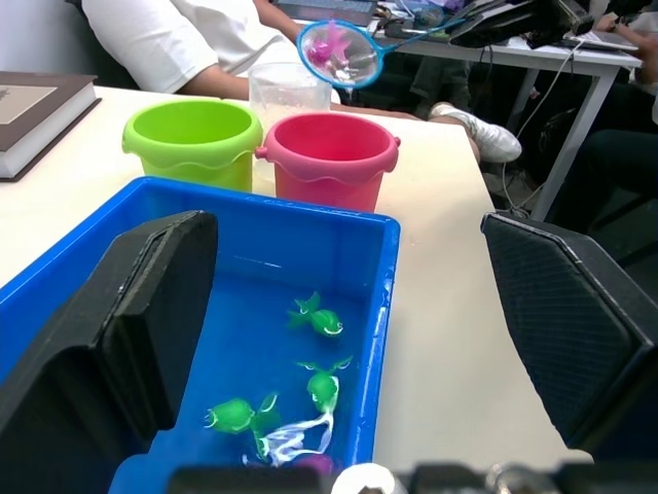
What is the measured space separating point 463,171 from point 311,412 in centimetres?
39.7

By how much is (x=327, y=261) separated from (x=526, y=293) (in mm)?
214

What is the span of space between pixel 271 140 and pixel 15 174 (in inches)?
12.61

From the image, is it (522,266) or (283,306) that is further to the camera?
(283,306)

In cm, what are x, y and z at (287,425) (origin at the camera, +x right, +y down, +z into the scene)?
(-2.2, 9.9, 21.9)

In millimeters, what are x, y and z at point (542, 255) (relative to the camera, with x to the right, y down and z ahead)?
(39, 2, 73)

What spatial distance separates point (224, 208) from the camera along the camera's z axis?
0.294 metres

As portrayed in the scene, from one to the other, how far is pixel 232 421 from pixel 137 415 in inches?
6.41

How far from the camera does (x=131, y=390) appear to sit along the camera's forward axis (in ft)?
0.197

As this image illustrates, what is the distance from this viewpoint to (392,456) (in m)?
0.219

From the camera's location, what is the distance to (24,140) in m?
0.451

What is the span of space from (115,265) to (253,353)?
0.690ft

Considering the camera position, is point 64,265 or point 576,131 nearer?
point 64,265

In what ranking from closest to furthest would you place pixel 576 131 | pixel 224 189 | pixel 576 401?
pixel 576 401 → pixel 224 189 → pixel 576 131

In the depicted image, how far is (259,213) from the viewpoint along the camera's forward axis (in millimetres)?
287

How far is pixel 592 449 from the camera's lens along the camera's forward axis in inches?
2.50

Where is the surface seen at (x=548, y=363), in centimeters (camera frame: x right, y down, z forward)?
(4.0, 2.2, 7.2)

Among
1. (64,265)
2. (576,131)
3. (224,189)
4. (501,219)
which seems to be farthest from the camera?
(576,131)

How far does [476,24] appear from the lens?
315 millimetres

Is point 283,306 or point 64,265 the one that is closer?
point 64,265

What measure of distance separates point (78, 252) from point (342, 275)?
16.9 cm

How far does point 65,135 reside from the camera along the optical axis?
53.3 cm

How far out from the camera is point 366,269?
0.925 feet
